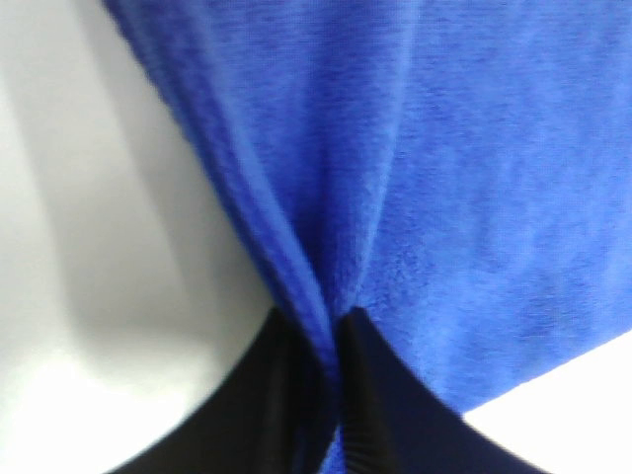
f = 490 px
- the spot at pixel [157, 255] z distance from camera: 4.0 inches
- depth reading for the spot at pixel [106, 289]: 3.9 inches
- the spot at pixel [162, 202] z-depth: 3.8 inches
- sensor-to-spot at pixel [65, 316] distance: 3.8 inches
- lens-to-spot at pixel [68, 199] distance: 3.5 inches
